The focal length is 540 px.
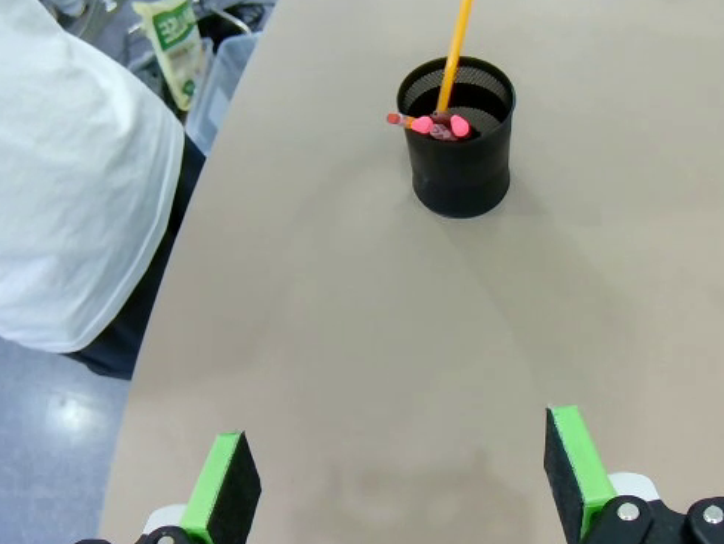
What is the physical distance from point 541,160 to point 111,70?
0.512 meters

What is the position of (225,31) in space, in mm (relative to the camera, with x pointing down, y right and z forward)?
(-916, -529, 1871)

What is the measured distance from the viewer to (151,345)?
43.8 cm

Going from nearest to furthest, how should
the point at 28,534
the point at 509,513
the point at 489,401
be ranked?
the point at 509,513
the point at 489,401
the point at 28,534

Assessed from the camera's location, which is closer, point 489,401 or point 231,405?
point 489,401

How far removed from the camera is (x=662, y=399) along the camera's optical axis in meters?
0.336

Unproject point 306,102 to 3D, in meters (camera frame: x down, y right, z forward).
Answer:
(-0.168, -0.056, 0.514)

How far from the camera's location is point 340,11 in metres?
0.567

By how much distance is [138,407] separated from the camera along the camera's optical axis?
417mm

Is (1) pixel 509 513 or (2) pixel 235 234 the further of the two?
(2) pixel 235 234

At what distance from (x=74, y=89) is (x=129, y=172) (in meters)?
0.115

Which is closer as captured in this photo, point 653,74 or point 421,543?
point 421,543

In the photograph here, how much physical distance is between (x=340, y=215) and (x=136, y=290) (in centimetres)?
31.8

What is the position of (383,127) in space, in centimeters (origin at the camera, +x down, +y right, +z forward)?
(-13.2, 1.9, 48.1)

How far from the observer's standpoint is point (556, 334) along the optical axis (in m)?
0.373

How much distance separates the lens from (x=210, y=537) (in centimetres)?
10.8

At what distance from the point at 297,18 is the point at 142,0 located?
7.536ft

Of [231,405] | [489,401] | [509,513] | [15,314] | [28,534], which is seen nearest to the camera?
[509,513]

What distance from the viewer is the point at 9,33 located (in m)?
0.408

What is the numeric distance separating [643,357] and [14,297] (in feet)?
1.975

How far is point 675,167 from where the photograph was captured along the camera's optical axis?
1.335 ft

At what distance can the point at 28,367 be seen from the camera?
1.599 metres

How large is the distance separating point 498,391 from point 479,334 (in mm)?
44
